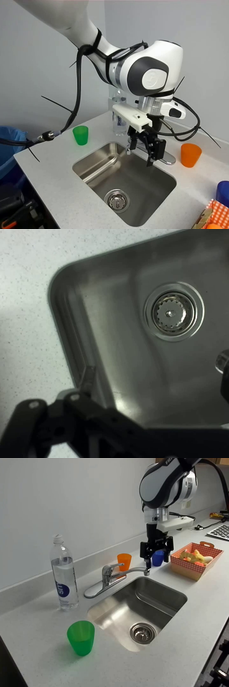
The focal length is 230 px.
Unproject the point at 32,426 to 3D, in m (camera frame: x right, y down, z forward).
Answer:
(-0.033, 0.033, 0.094)

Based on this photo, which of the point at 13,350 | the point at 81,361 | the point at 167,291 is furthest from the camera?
the point at 167,291

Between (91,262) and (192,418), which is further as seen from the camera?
(192,418)

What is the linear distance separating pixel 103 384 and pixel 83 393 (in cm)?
34.6

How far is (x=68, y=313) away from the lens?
422 mm

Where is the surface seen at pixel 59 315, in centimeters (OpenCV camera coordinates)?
(-9.5, -4.9, 40.3)

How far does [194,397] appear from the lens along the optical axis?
476 millimetres

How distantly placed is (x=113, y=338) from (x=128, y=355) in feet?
0.148

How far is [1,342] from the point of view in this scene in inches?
12.16

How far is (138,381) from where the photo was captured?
474 millimetres

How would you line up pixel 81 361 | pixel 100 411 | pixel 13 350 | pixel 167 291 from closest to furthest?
pixel 100 411 → pixel 13 350 → pixel 81 361 → pixel 167 291

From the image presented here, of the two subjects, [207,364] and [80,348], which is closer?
[80,348]

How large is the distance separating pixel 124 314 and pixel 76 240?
0.622 feet

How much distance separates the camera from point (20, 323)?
306mm

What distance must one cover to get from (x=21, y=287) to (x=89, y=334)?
0.172 metres

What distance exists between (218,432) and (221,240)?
1.399 ft

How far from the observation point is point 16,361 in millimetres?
312

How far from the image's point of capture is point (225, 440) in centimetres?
8.9

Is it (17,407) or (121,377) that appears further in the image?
(121,377)

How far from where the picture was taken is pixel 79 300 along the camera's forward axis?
43.5 cm

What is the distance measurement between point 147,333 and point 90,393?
1.153 feet

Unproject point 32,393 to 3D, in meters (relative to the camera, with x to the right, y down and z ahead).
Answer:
(-0.111, 0.069, 0.317)

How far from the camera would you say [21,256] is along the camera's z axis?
0.971 ft
